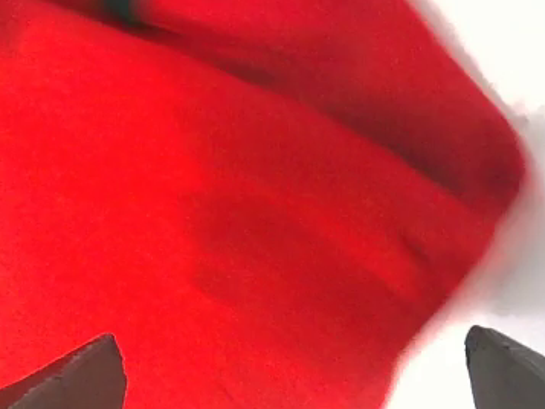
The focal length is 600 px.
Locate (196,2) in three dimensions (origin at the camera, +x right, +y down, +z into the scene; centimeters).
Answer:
(-2.1, -5.6, 17.4)

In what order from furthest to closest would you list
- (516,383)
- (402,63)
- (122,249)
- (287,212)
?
(122,249) > (287,212) > (402,63) > (516,383)

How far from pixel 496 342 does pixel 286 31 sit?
9.7 cm

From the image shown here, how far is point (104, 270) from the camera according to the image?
20.7cm

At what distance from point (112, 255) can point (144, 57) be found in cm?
6.6

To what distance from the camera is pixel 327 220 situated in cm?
16.8

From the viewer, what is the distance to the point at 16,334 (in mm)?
228

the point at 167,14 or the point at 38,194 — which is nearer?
the point at 167,14

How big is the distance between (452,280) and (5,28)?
6.33 inches

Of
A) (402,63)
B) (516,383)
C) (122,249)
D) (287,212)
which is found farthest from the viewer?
(122,249)

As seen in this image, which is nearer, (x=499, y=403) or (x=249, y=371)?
(x=499, y=403)

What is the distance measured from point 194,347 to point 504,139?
116mm

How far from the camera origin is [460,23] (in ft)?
0.467

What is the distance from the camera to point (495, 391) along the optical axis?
124mm

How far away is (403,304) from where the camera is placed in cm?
16.5

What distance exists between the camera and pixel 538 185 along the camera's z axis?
14.2 cm

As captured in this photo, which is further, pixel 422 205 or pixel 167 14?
pixel 167 14

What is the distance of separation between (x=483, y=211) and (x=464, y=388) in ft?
0.171

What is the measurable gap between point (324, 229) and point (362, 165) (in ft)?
0.071

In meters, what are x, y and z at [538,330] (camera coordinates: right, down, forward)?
(0.069, 0.033, 0.149)

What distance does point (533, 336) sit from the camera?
150 mm

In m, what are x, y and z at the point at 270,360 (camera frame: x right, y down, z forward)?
(0.000, 0.050, 0.186)

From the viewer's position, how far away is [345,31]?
0.157m
